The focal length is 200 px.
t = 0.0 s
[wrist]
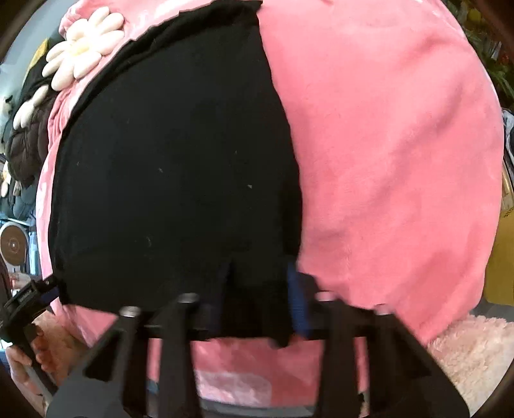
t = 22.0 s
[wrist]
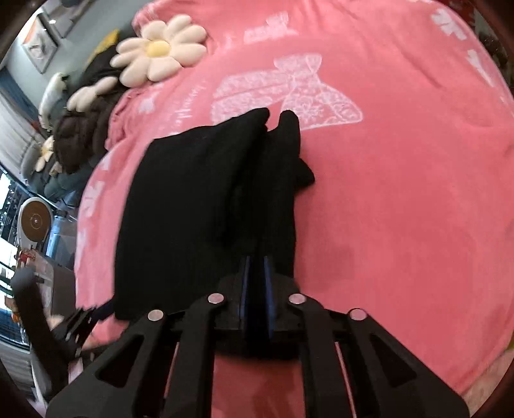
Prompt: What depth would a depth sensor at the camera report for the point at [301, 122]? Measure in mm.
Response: 226mm.

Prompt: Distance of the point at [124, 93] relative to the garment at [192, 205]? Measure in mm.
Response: 906mm.

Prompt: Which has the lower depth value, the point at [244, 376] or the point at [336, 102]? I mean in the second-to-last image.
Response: The point at [244, 376].

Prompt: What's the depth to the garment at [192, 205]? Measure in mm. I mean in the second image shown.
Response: 163mm.

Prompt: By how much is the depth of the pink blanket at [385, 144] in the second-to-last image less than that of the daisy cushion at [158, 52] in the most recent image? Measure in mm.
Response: 540mm.

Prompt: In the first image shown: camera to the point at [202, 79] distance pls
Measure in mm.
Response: 138mm.

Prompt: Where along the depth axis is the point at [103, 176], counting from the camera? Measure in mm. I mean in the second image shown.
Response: 445mm.

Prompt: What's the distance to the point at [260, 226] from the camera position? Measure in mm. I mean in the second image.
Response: 152mm.

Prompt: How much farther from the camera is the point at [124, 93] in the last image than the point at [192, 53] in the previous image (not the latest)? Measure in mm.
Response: 497mm.

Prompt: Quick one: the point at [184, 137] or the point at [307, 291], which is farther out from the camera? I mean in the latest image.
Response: The point at [184, 137].

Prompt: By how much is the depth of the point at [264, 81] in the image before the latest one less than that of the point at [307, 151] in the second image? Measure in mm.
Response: 71mm.

